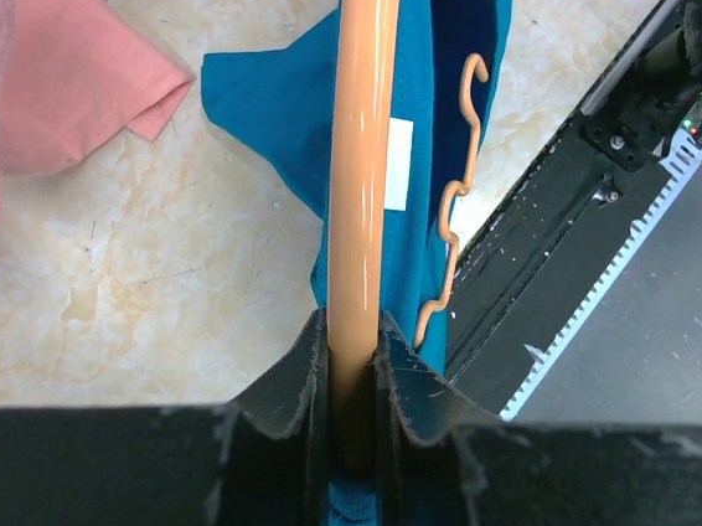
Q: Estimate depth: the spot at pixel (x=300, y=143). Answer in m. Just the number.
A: 0.442
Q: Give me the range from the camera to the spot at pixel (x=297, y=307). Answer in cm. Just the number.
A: 45.6
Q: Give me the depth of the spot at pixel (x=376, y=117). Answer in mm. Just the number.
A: 98
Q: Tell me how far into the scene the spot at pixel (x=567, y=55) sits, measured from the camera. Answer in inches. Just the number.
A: 19.1
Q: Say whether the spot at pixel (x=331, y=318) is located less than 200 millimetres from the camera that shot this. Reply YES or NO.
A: YES
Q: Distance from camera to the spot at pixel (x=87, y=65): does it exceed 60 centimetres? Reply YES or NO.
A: NO
